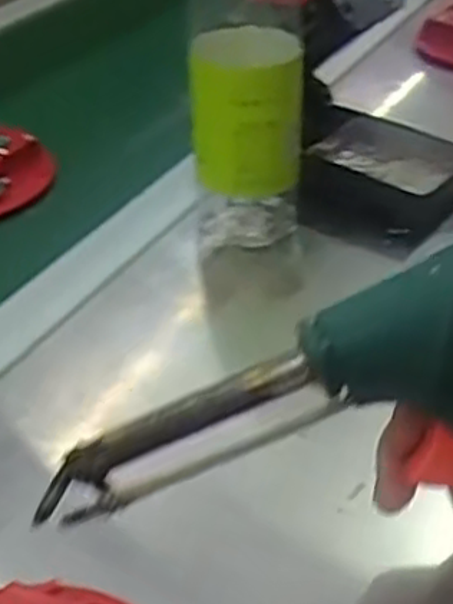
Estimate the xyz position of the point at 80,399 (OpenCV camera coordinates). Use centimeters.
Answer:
(-7.4, 4.9, 44.0)

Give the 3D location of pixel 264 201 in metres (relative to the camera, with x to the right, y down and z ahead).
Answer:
(0.023, -0.061, 0.532)

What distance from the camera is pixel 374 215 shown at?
537 millimetres

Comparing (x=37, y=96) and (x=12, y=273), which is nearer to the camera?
(x=12, y=273)

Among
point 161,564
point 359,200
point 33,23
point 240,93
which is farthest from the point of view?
point 33,23

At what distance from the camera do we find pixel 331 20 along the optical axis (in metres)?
0.538

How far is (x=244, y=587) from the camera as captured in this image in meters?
0.396

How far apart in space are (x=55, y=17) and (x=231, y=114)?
29.0 centimetres

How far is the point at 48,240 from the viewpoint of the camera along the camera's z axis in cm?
58.2

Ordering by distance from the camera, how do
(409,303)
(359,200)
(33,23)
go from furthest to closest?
1. (33,23)
2. (359,200)
3. (409,303)

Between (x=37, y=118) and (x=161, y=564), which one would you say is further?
(x=37, y=118)

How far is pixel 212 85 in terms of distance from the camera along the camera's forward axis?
0.471 metres

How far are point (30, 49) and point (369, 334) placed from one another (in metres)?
0.551

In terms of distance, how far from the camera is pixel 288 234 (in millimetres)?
543

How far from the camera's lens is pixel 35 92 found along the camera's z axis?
0.754 metres

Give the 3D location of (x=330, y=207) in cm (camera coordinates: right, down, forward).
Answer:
(6.7, -6.0, 55.5)

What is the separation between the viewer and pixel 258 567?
15.58 inches

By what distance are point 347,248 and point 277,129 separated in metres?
0.105

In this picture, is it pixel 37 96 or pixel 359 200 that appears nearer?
pixel 359 200

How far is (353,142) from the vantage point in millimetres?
604

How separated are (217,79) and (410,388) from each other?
0.251 metres

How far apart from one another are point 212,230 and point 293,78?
10.6 centimetres

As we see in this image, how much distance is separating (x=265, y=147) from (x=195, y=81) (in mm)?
53
